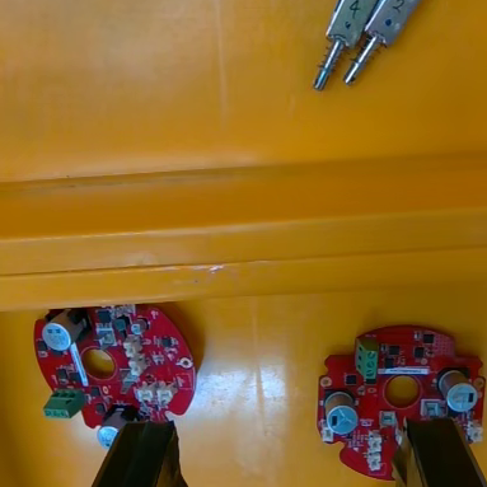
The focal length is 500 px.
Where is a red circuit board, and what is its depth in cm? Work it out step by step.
Pixel: (378, 434)
Edges: (319, 432), (481, 361)
Span in pixels = sqrt((481 - 319)^2 + (432 - 361)^2) = 177 px
Real span ≈ 9.5 cm
Distance = focal length * real span / span in pixels = 500 * 9.5 / 177 = 26.8 cm
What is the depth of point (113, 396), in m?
0.269
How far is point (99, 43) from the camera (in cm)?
22.3
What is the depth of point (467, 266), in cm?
18.5
